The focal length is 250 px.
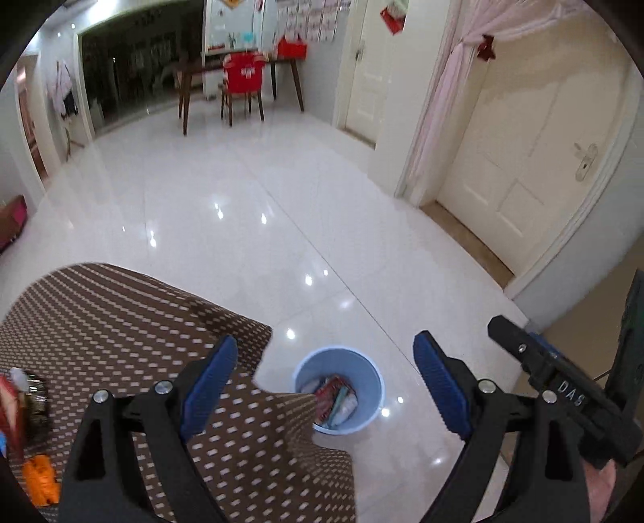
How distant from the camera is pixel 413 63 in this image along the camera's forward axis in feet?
3.31

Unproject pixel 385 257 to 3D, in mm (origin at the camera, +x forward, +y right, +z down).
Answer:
(1302, 319, -64)

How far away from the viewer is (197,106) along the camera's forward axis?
2.86 m

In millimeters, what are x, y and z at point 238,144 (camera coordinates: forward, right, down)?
(1980, -792, -1149)

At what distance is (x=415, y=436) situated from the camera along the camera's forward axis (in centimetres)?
75.4

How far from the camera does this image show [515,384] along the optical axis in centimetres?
89.7

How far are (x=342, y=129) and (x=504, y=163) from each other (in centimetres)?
183.9

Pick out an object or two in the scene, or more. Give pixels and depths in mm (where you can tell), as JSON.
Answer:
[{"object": "red chair", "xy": [244, 81], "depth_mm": 1910}, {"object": "brown dotted cloth", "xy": [121, 322]}, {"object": "light blue bin", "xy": [339, 396], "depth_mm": 775}]

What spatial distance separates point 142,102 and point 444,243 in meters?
5.47

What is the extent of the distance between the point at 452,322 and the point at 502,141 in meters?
1.13

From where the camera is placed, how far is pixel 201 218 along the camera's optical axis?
1322mm

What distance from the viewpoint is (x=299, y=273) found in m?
1.17

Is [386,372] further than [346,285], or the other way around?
[346,285]

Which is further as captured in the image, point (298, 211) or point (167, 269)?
point (298, 211)

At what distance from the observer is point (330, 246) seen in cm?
129.8

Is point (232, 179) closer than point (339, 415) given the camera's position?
No

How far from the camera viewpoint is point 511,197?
3.958 feet

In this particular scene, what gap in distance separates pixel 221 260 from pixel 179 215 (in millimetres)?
500
